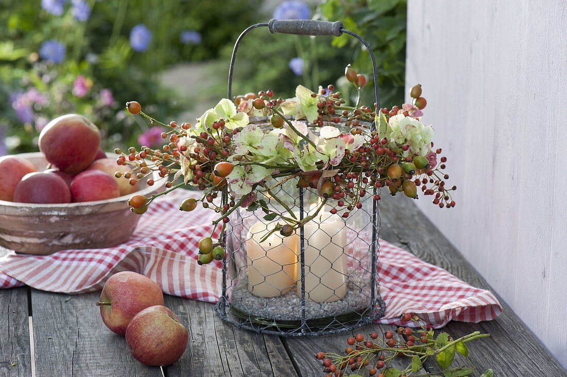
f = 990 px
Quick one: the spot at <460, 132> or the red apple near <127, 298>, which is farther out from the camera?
The spot at <460, 132> is the farther one.
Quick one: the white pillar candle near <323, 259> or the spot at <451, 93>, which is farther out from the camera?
The spot at <451, 93> is the farther one.
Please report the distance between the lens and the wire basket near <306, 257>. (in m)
1.21 m, roughly.
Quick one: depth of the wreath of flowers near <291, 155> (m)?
Roughly 1.11 m from the viewpoint.
